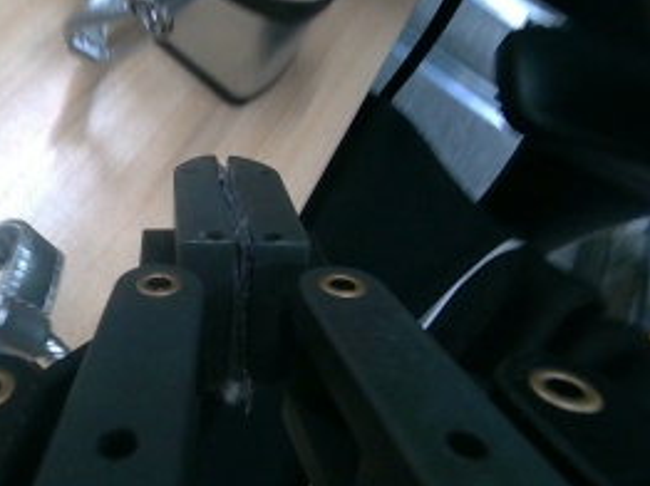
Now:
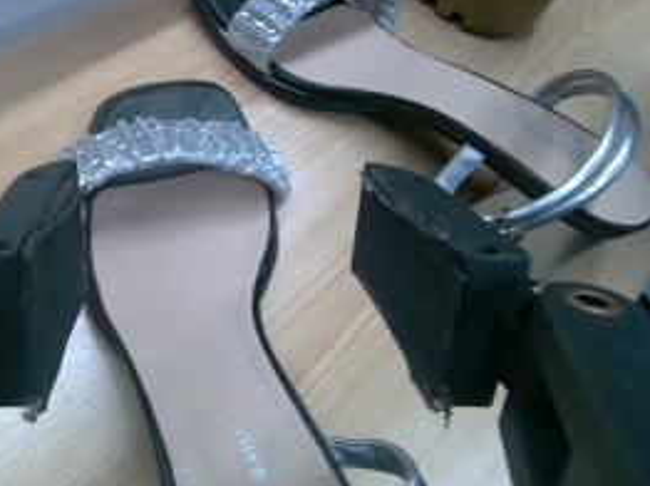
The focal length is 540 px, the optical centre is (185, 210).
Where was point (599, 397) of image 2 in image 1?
on the gripper
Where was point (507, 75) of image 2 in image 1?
out of view
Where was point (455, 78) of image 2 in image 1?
out of view
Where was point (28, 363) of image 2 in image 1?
on the gripper
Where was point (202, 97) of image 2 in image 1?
out of view
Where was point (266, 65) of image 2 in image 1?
out of view
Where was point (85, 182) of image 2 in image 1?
out of view
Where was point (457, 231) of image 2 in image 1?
on the gripper
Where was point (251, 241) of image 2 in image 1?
out of view
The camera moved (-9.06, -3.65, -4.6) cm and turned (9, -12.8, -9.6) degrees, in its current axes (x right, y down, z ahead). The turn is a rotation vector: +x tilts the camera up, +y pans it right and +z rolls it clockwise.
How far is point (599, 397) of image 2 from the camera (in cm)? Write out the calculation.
In image 1: it moves with the camera, so can't triangulate
Estimated depth ~ 5.6 cm
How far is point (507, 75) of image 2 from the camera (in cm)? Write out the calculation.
In image 1: out of view, so can't triangulate
Estimated depth ~ 33.5 cm
